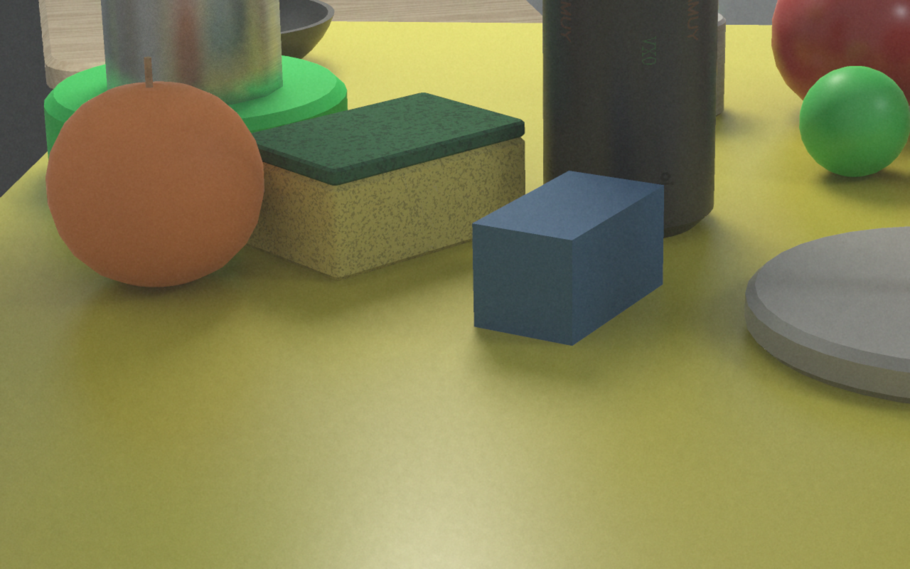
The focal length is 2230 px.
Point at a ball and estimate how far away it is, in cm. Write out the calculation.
Location: (854, 121)
Edges: (854, 66), (854, 176)
Size in the image = 176 - 66 = 110 px
Actual size ≈ 4.2 cm
Depth = focal length · actual size / size in the image = 2230 · 4.2 / 110 = 85.1 cm
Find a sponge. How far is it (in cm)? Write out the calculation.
Location: (384, 182)
Edges: (259, 215), (525, 151)
Size in the image = √((525 - 259)² + (215 - 151)²) = 274 px
Actual size ≈ 9.9 cm
Depth = focal length · actual size / size in the image = 2230 · 9.9 / 274 = 80.6 cm
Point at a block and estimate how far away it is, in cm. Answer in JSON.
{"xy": [567, 257], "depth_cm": 69.8}
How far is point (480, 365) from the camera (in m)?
0.693
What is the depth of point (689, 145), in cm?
79.2
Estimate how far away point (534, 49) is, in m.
1.078
